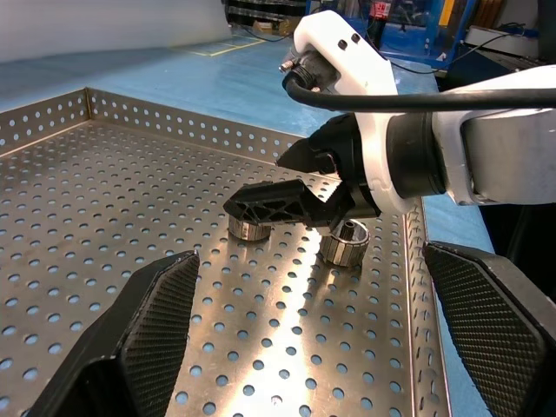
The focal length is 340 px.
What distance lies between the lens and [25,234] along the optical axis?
0.777 ft

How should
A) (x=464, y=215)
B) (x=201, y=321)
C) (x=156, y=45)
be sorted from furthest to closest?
(x=156, y=45)
(x=464, y=215)
(x=201, y=321)

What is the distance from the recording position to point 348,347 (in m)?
0.201

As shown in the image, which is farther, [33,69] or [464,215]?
[33,69]

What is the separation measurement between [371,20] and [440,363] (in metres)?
1.211

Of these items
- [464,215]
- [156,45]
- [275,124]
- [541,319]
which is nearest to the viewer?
[541,319]

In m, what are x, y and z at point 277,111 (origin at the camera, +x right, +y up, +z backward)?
(-0.002, 0.157, -0.534)

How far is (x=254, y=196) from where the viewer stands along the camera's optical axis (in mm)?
224

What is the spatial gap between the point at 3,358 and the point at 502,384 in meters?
0.209

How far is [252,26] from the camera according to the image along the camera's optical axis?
1.334 meters

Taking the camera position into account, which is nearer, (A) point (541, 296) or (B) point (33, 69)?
(A) point (541, 296)

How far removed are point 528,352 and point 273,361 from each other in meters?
0.143

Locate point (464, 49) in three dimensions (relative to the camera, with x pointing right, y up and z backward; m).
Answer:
(0.572, 0.505, -1.042)

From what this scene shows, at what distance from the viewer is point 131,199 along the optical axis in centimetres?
29.0

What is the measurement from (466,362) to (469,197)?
0.091 metres

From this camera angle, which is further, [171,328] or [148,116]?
[148,116]

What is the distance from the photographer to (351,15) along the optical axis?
1.131 m

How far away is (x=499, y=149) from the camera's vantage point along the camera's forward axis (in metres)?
0.134

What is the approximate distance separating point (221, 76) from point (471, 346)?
2.218 feet

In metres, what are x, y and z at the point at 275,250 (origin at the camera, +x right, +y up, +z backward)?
(-0.003, -0.030, -0.261)

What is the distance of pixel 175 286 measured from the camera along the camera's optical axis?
0.282 feet

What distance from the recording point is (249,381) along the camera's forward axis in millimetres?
174

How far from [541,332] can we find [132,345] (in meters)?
0.075
